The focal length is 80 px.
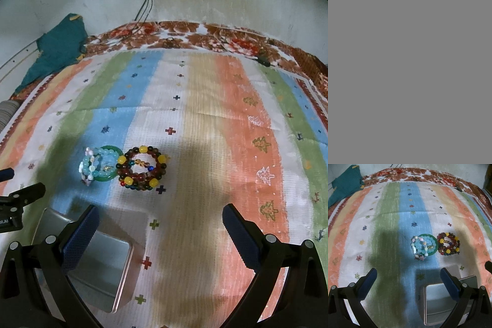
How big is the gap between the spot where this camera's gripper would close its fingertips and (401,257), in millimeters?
88

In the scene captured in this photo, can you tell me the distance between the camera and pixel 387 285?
0.578 feet

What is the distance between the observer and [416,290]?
17.8 cm

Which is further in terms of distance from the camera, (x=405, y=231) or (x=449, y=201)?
(x=449, y=201)

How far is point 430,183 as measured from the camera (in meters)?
0.464

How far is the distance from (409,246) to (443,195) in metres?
0.420

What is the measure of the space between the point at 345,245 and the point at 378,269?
0.177 metres

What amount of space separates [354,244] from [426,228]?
0.262 metres

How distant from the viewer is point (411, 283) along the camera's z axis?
18.6 centimetres

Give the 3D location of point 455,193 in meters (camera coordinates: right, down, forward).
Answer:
(0.368, -0.429, 0.438)

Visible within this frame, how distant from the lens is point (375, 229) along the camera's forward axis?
0.251 m

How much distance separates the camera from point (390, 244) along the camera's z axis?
230mm

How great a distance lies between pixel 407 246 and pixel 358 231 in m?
0.194

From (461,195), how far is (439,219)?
18.47 inches

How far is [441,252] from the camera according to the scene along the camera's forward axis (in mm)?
226

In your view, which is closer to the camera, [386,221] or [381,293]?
[381,293]

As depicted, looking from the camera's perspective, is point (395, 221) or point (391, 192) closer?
point (395, 221)

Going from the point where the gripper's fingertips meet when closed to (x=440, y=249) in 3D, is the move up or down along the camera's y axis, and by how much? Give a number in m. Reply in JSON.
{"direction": "up", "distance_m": 0.026}

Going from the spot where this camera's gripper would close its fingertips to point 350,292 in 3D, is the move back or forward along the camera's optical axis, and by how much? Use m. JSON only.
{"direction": "back", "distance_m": 0.081}

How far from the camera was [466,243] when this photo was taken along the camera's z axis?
0.800 ft

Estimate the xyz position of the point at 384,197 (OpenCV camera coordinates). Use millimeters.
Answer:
(-136, -260, 342)

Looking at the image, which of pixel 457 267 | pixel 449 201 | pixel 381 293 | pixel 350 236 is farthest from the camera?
pixel 449 201

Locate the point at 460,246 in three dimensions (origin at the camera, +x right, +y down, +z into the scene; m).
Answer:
(0.180, 0.001, 0.238)

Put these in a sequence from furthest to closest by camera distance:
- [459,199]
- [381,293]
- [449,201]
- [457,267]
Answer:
[459,199] > [449,201] > [457,267] > [381,293]

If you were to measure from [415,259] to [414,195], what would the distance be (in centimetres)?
34.1

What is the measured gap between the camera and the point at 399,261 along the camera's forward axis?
20.9cm

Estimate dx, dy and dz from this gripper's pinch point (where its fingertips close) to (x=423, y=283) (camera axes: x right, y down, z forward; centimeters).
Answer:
(3.8, 6.4, 5.9)
